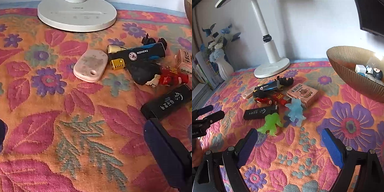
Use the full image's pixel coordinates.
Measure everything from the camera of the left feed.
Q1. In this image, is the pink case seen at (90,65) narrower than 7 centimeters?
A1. yes

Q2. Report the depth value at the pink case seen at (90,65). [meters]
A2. 0.202

